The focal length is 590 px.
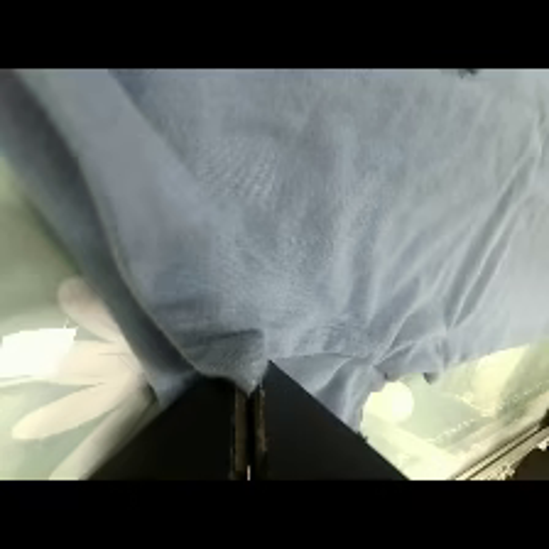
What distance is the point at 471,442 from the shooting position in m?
0.49

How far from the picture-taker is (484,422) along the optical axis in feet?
1.60

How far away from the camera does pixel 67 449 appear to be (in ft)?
0.55

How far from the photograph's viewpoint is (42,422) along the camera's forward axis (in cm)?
15.9

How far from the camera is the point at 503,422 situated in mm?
535

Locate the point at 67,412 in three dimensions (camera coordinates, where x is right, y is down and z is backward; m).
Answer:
(-0.052, 0.036, -0.163)

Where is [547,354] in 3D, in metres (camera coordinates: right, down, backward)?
(0.262, 0.063, -0.529)

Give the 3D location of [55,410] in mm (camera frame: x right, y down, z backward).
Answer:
(-54, 34, -160)

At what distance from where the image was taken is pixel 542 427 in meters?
0.66

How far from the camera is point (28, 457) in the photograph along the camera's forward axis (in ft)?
0.53

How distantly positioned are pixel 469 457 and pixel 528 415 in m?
0.12

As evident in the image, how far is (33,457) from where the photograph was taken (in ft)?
0.53

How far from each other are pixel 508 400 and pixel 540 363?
4.8cm

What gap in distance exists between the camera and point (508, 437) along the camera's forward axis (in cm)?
57.6
